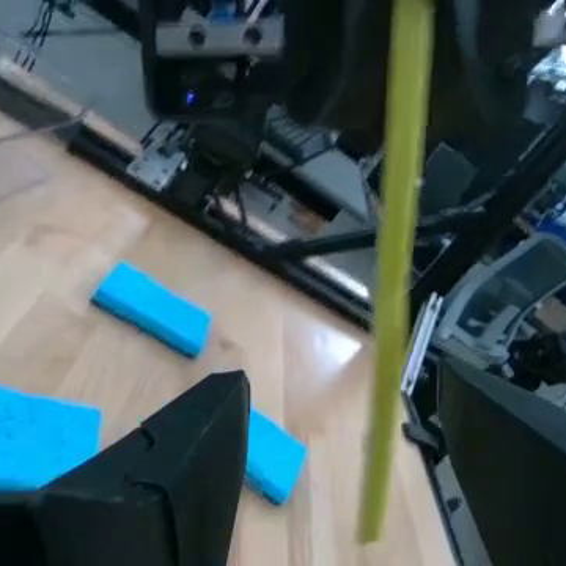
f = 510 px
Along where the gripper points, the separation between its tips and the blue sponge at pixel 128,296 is 12.7 inches.
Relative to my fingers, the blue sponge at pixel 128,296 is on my left.
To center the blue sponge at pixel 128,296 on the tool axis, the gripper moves 6.1 inches left and 4.1 inches down.
